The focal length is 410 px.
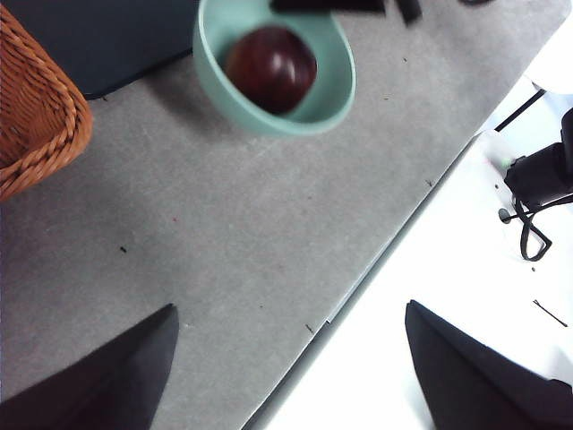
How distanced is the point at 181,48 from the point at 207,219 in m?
0.16

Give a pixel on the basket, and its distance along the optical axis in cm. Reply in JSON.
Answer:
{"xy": [40, 117], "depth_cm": 26.1}

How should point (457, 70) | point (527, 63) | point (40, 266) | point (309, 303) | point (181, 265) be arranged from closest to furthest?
point (40, 266), point (181, 265), point (309, 303), point (457, 70), point (527, 63)

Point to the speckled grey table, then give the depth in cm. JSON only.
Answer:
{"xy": [225, 233], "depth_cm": 33.3}

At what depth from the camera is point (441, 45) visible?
535mm

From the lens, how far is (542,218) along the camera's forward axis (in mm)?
514

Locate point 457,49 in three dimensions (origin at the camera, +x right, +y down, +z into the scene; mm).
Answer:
(220, -222, 547)

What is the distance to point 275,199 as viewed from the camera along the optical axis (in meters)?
0.36

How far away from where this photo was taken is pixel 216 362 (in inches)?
11.85

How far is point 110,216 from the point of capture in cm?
29.9

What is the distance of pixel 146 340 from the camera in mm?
99

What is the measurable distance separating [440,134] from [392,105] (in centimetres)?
7.0

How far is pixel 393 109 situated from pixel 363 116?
0.05 meters

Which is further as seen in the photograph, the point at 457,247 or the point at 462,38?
the point at 462,38

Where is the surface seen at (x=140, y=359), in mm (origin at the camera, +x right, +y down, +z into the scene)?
(-36, 34, 97)

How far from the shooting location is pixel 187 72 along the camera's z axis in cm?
36.1

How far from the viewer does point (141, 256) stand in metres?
0.30

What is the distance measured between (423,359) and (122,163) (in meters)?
0.28

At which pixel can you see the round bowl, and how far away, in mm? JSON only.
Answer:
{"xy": [333, 94], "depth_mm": 336}

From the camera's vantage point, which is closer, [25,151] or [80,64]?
[25,151]
